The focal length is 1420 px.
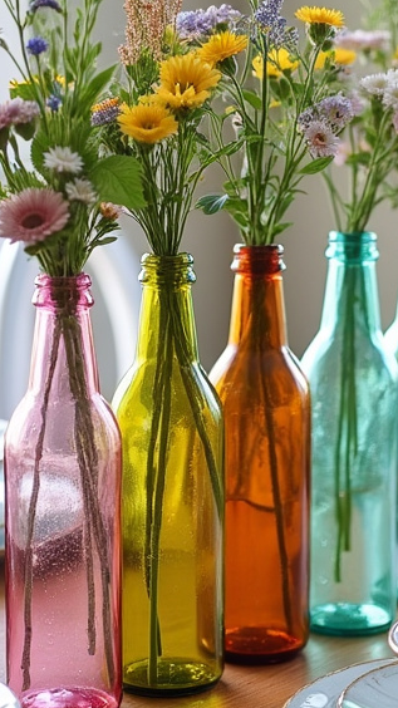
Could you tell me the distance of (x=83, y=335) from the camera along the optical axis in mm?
785

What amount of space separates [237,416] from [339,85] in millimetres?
222

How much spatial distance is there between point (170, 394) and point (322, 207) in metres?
2.40

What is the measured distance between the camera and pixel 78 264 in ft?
2.56

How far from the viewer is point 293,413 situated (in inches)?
35.6

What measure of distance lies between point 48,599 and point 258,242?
27 centimetres

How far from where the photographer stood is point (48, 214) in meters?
0.71

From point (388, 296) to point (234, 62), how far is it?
93.2 inches

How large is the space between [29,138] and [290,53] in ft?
0.78

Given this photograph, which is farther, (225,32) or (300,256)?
(300,256)

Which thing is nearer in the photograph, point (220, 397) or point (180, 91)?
point (180, 91)

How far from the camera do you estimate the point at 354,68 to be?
1024mm

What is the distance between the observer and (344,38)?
3.63 feet

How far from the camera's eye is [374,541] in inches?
38.2

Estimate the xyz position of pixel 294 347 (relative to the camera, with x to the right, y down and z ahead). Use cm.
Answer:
(23, -2, 342)

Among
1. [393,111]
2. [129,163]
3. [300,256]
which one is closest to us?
[129,163]

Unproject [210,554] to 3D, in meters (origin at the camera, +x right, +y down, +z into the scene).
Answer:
(0.01, 0.12, 0.84)

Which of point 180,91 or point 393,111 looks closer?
point 180,91

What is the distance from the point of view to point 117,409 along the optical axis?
846 mm

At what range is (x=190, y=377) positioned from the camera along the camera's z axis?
32.8 inches

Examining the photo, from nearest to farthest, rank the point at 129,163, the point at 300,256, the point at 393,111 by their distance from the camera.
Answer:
the point at 129,163 → the point at 393,111 → the point at 300,256

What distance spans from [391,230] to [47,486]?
2.40 m

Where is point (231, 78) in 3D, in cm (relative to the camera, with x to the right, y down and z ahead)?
(2, -16, 82)
